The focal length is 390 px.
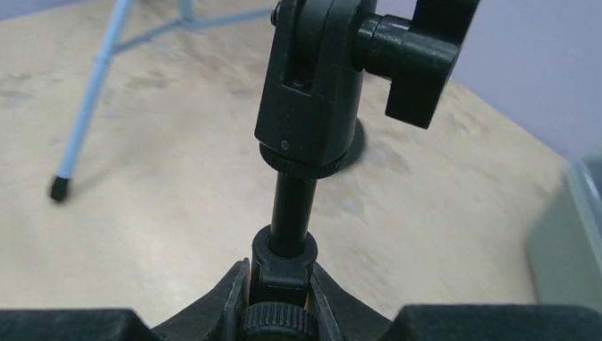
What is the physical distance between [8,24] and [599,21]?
2.718 ft

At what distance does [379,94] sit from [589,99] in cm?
23.8

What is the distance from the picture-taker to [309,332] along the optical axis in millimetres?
99

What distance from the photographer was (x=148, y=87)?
0.536 m

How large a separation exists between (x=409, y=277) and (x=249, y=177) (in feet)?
0.657

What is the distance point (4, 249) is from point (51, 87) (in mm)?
256

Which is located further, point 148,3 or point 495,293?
point 148,3

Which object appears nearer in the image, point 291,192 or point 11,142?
point 291,192

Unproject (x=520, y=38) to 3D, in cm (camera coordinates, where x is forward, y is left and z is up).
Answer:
(48.3, -26.7, 16.0)

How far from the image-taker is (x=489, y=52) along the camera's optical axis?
523 millimetres

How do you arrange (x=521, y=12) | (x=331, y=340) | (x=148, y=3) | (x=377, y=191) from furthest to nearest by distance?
1. (x=148, y=3)
2. (x=521, y=12)
3. (x=377, y=191)
4. (x=331, y=340)

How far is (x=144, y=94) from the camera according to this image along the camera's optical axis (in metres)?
0.526

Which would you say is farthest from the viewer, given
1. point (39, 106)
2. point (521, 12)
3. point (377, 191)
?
point (39, 106)

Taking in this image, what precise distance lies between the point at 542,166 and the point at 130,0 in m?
0.509

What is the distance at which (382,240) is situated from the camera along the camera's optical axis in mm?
401

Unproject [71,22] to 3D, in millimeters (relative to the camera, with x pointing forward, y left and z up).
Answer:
(633, 388, 249)

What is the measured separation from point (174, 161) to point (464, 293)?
0.338 meters

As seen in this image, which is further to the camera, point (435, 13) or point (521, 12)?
point (521, 12)

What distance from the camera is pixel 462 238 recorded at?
40.7 centimetres

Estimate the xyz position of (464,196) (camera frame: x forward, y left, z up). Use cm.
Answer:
(44.2, -18.3, -2.9)

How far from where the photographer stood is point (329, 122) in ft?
0.272

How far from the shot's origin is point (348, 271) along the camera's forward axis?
37.6 cm

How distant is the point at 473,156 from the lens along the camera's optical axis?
0.483m
